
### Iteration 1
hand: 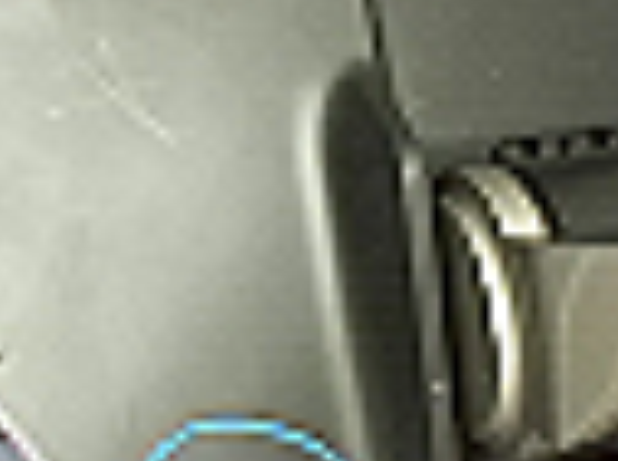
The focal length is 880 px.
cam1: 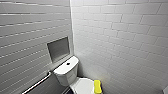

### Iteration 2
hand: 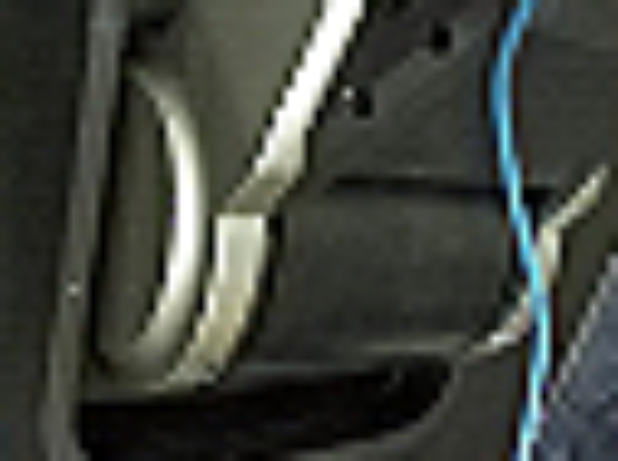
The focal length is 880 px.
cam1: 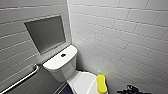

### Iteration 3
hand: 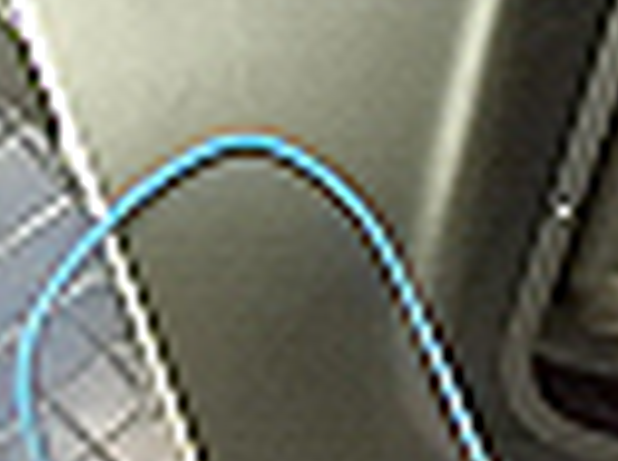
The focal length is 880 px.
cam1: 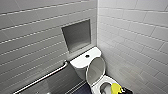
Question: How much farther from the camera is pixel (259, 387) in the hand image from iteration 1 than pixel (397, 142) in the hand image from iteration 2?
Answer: 4.7 inches

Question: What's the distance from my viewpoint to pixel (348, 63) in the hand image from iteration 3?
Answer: 12.0 inches

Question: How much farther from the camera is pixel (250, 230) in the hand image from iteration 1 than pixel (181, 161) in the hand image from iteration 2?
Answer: 4.3 inches

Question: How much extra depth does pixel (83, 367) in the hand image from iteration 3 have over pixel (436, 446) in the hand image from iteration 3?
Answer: 13.1 inches

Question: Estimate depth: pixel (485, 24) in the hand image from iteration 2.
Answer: 9.6 inches

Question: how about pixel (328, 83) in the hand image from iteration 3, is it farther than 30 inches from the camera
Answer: no

